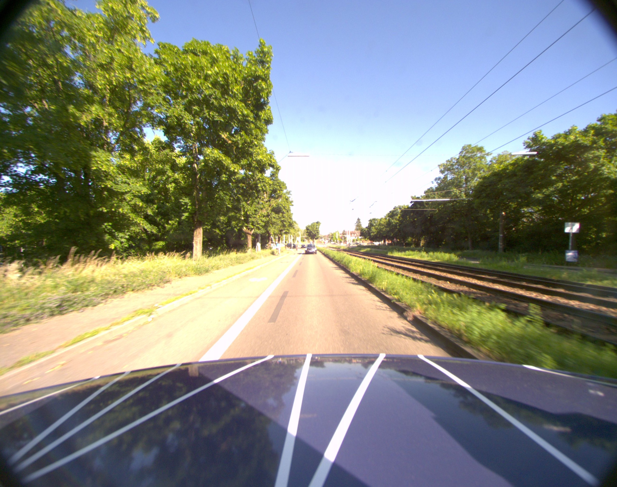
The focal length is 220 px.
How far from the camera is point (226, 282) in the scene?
9.33 meters

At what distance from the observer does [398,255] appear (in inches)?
995

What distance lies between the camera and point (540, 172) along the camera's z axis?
699 inches

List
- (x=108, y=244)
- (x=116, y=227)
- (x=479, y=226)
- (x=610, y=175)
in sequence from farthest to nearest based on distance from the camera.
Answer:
(x=479, y=226)
(x=610, y=175)
(x=116, y=227)
(x=108, y=244)

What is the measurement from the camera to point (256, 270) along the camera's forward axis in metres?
14.1

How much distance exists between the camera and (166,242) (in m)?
20.1

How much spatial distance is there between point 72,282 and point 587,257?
33.9m

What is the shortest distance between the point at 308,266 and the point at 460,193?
27827mm

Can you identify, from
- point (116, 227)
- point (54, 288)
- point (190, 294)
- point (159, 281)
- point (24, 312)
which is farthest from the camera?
point (116, 227)

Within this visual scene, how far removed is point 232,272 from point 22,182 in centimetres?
948

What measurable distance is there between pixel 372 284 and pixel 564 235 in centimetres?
2608

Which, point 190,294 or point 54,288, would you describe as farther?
point 190,294

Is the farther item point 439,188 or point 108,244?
point 439,188

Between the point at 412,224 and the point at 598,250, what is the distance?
27.3 m

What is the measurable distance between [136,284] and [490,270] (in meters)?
16.2

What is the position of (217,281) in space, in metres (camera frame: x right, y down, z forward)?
(-4.02, 1.56, 9.48)

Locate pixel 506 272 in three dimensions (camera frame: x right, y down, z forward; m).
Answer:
(9.86, 1.33, 10.88)

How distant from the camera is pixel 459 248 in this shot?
36538 millimetres

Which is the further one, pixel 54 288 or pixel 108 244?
pixel 108 244

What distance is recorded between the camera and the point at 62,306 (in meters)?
4.60

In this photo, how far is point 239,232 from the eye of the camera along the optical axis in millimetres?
31492

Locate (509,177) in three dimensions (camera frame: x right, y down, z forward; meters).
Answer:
(18.55, -6.34, 20.16)

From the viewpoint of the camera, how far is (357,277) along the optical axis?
946 cm
